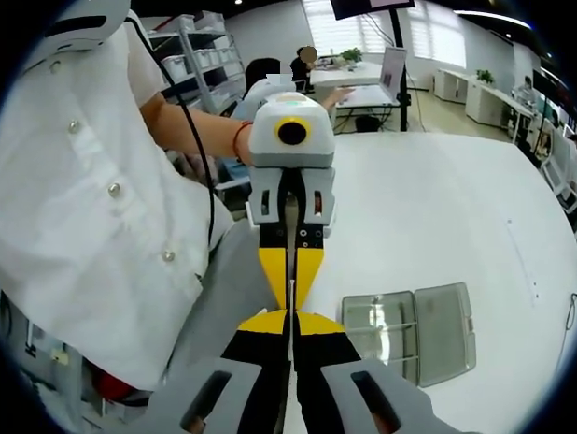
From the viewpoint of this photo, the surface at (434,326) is 21.0cm away.
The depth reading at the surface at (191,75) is 140.8cm.
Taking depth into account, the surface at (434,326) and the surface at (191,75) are 230.7cm apart.
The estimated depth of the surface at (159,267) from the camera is 15.8cm.
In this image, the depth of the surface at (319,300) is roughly 32.5cm.
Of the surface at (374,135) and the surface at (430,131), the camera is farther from the surface at (430,131).
